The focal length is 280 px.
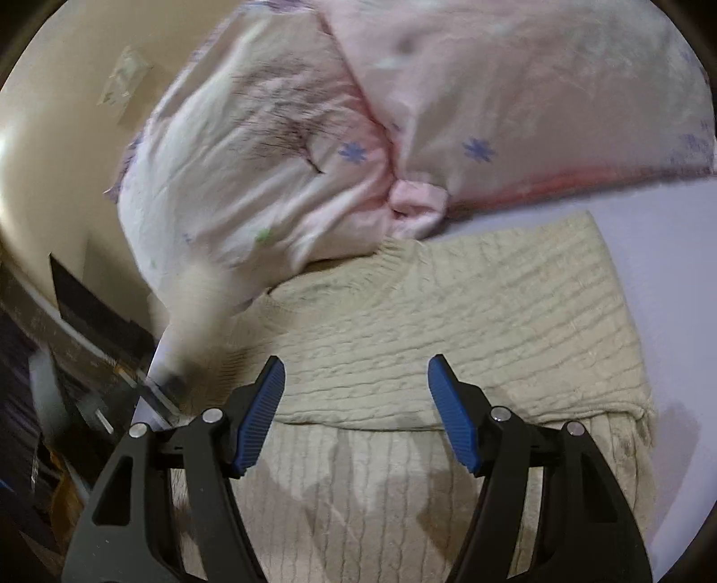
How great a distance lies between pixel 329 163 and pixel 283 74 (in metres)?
0.104

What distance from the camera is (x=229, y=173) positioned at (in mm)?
227

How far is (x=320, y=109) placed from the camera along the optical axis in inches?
7.62

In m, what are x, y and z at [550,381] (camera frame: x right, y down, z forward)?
(0.109, 0.050, 0.126)

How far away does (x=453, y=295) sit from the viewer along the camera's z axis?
0.200 meters

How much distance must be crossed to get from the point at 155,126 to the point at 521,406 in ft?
1.504

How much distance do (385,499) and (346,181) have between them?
239mm

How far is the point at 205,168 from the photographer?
228mm

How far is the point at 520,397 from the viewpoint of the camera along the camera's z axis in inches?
5.13

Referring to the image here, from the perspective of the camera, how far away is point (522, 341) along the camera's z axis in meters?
0.148

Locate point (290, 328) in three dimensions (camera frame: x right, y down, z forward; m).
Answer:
(-0.073, 0.035, 0.280)

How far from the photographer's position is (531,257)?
18.1 cm

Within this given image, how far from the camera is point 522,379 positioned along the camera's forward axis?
136 mm

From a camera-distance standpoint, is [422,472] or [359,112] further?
[359,112]

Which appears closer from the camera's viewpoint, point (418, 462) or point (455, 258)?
point (418, 462)

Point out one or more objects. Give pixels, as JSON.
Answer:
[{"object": "cream cable-knit sweater", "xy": [448, 323]}, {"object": "pale lavender bed sheet", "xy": [663, 251]}, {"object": "cream wall", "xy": [54, 135]}, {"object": "lifted sleeve", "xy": [197, 305]}]

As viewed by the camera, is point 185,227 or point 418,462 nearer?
point 418,462

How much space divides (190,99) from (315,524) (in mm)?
419
